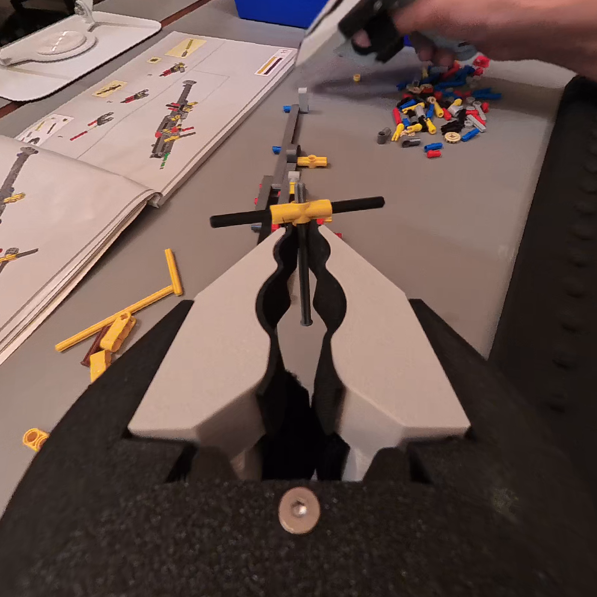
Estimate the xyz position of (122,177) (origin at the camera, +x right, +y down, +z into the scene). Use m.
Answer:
(-0.138, -0.096, 0.267)

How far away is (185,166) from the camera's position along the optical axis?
28.1cm

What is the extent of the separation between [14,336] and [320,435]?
0.625 ft

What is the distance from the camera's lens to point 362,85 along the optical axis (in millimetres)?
337

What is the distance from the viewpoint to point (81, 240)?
0.789 ft

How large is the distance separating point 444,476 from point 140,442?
0.175 feet

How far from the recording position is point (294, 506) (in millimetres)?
54

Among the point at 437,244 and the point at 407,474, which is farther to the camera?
the point at 437,244

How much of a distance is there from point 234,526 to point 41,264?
25.3 cm

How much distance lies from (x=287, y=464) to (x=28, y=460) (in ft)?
0.415

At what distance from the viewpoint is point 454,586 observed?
0.150 feet

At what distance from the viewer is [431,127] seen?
28.2 cm

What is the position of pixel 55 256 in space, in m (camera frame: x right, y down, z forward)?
(-0.165, -0.030, 0.237)

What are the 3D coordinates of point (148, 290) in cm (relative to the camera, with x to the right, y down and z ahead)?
(-9.6, -0.6, 22.5)

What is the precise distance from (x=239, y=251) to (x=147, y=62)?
0.323m

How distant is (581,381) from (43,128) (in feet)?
1.498

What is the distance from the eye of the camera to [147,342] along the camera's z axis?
8.4 centimetres

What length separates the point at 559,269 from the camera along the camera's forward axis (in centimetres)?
18.6

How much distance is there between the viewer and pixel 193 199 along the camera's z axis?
0.877ft
